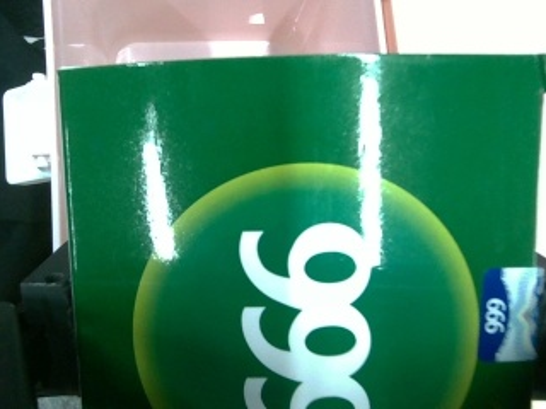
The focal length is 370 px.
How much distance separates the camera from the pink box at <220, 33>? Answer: Around 11.6 in
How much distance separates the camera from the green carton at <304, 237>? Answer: Around 2.5 in
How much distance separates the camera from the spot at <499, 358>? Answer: Around 2.7 in
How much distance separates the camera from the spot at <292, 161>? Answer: Around 2.4 in
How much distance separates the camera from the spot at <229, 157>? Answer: Around 2.4 in
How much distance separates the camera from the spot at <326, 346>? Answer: Around 2.6 in
